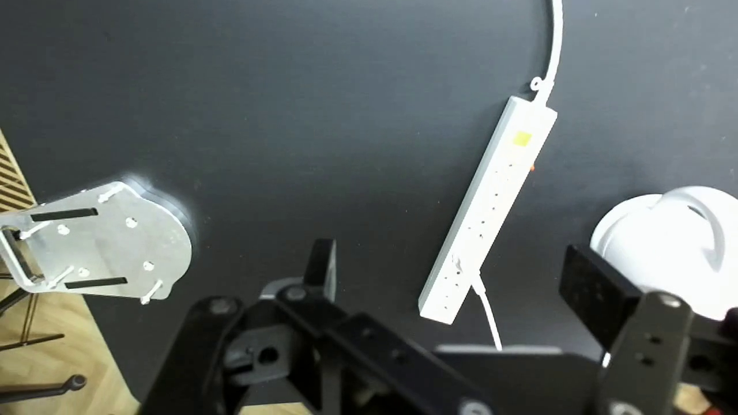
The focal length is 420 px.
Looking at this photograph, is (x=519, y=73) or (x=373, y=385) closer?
(x=373, y=385)

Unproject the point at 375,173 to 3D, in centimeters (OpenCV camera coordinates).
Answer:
(0.6, -4.8, 56.6)

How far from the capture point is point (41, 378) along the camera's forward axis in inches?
74.64

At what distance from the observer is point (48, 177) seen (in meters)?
0.583

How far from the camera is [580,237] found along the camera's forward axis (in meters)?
0.598

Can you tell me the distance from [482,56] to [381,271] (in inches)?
12.74

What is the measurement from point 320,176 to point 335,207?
0.049m

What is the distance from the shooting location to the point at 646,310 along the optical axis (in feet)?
0.359

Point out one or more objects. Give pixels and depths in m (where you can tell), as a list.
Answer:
- thin white cord [488, 314]
- extension cable [486, 210]
- thick cord [556, 40]
- metal plate [103, 247]: 0.609 m

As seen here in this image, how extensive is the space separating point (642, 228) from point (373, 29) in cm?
40.9

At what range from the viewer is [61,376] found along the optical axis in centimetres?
188.8

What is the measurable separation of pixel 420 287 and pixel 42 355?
1993mm

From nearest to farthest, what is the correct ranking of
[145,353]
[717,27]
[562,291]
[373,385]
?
[373,385] → [562,291] → [717,27] → [145,353]

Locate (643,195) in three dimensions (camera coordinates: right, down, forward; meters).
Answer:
(0.365, -0.019, 0.567)

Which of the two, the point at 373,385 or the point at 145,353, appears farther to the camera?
the point at 145,353

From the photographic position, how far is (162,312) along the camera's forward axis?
67.7 cm

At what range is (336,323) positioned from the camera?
0.097m

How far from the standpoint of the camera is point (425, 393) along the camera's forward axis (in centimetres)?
7.3
